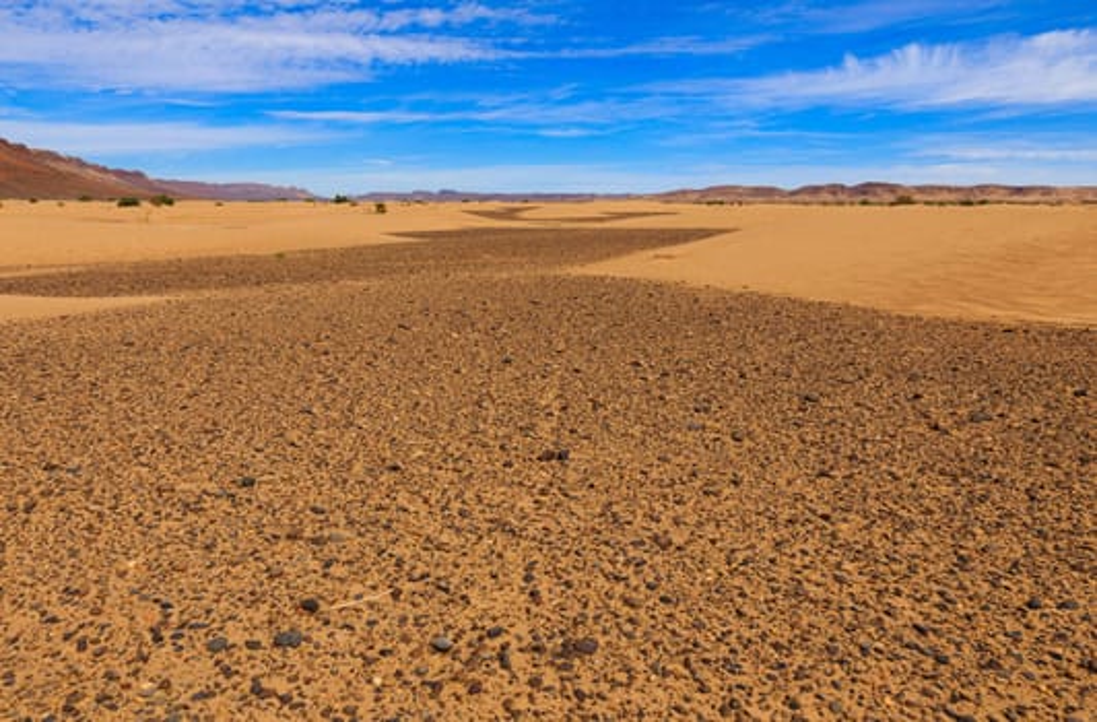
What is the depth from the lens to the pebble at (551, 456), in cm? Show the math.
Opposite edges: (537, 455), (570, 455)
Physical size parallel to the image plane ≈ 24.0 cm
Size in the image = 570 - 537 = 33 px
Focal length ≈ 790 px
Distance = focal length × physical size / size in the image = 790 × 24.0 / 33 = 574.5 cm
